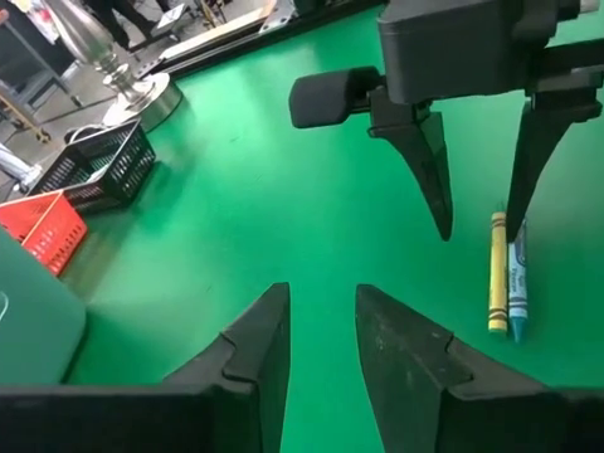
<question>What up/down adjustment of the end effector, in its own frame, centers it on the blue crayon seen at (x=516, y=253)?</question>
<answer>down by 1.3 inches</answer>
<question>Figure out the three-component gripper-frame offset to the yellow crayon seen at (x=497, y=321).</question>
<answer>right by 3.8 inches / down by 2.2 inches / forward by 3.1 inches</answer>
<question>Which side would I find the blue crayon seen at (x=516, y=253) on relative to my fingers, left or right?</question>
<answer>right</answer>
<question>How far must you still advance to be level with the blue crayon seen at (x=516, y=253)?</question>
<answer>4.2 inches</answer>
